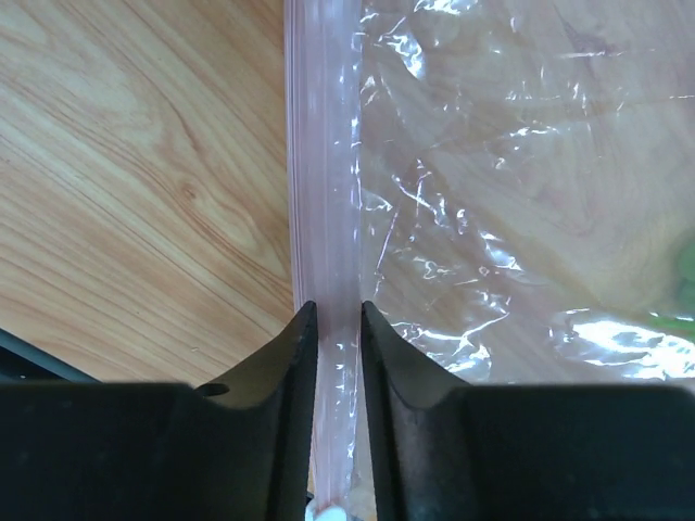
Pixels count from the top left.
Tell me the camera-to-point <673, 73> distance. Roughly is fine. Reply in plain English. The camera sees point <673, 73> at a depth of 0.15 m.
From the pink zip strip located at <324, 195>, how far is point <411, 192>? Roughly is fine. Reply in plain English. The direct distance between the pink zip strip located at <324, 195> and point <411, 192> works out to 0.03 m.
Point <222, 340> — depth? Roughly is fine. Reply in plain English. Point <222, 340> sits 0.15 m from the camera.
